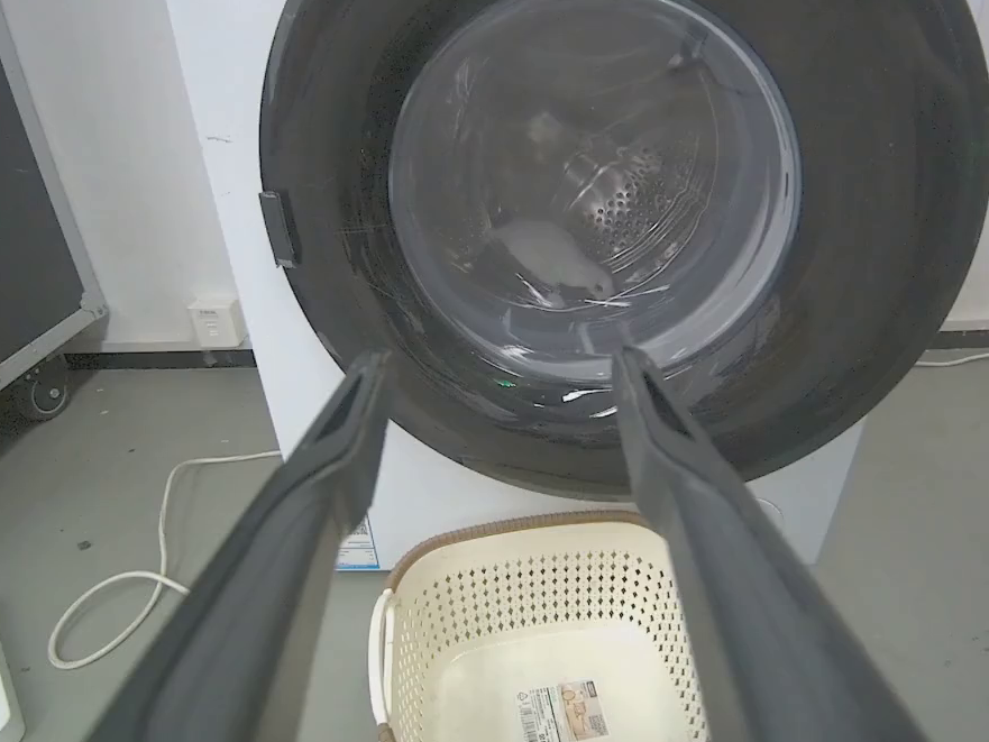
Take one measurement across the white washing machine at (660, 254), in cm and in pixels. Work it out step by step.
Actual span ≈ 56.6 cm
Opposite edges: (230, 254), (971, 254)
Span in the image = 971 - 230 = 741 px
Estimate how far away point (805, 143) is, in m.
0.40
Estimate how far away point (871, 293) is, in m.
0.41
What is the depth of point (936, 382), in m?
1.01
